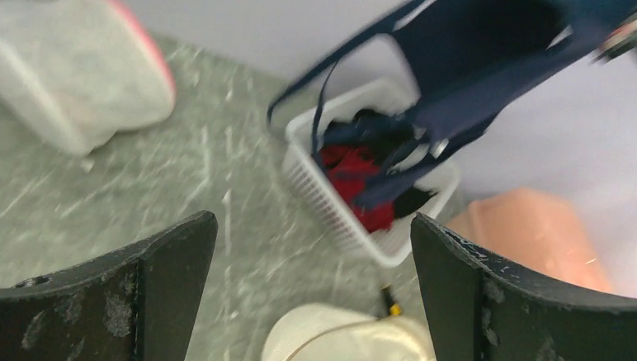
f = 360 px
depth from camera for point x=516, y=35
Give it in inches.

12.4 in

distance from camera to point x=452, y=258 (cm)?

9.9 cm

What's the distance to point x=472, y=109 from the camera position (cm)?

30.0 cm

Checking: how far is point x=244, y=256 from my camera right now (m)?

0.504 m

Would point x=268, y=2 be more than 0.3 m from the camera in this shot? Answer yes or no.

yes

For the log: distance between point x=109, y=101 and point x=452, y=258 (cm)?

40.1 cm

